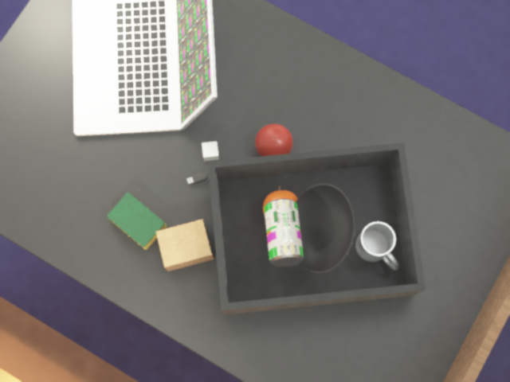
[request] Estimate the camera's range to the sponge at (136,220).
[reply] 167 centimetres.
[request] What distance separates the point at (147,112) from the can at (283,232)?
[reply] 44 centimetres.
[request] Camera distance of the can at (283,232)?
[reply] 154 centimetres.
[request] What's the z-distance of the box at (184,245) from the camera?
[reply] 163 centimetres.
